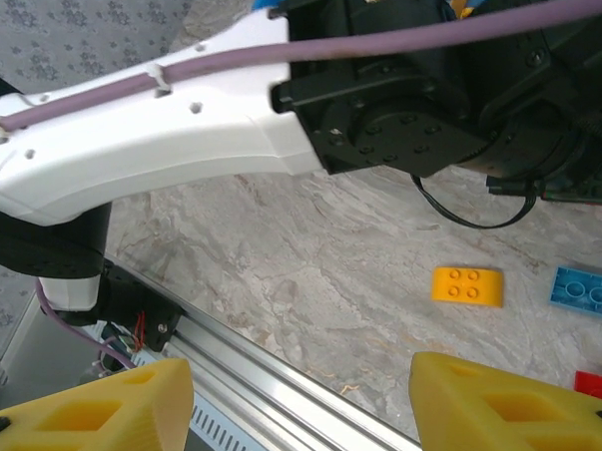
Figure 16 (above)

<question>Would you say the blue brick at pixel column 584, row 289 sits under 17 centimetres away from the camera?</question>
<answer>nope</answer>
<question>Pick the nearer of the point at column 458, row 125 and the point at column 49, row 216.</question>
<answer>the point at column 458, row 125</answer>
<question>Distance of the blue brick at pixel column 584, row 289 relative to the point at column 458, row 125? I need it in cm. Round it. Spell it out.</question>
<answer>twenty-five centimetres</answer>
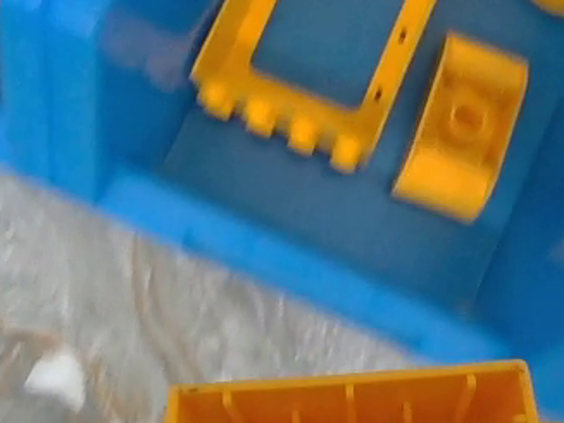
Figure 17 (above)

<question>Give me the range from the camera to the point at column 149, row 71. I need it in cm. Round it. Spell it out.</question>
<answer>nineteen centimetres</answer>
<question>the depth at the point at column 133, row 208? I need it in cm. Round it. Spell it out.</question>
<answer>twenty centimetres</answer>
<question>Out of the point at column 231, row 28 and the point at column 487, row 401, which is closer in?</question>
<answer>the point at column 487, row 401</answer>
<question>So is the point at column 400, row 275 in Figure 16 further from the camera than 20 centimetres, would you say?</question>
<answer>yep</answer>
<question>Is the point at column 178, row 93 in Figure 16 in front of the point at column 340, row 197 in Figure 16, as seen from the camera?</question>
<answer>yep</answer>
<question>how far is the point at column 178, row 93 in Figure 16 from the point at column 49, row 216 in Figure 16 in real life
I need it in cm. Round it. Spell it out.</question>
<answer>twelve centimetres</answer>
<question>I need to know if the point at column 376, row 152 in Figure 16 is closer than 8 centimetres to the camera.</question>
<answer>nope</answer>
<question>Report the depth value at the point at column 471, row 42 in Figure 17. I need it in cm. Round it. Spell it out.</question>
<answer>twenty-five centimetres</answer>
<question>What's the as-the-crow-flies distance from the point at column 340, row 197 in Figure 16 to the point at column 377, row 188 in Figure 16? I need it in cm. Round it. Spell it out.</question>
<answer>five centimetres</answer>
